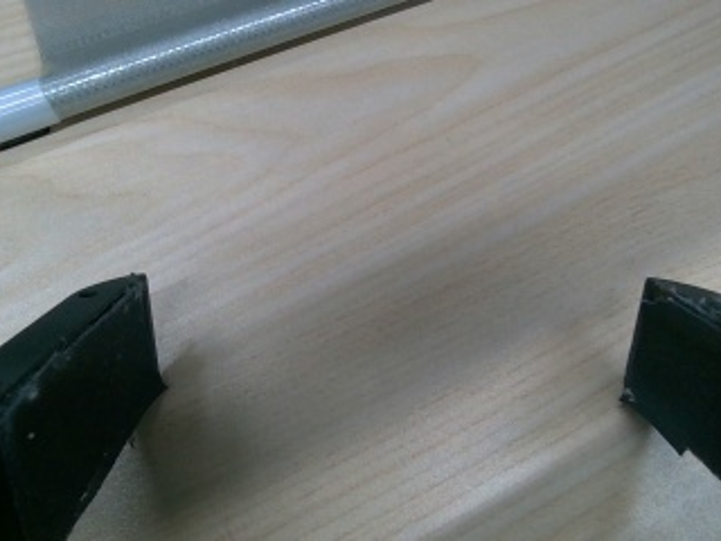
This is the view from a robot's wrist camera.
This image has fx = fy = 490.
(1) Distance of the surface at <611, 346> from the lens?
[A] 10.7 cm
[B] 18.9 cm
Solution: [A]
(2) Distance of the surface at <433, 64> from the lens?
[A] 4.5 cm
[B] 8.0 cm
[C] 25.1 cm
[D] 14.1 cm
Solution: [D]
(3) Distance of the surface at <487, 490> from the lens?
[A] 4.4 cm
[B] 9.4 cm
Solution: [B]
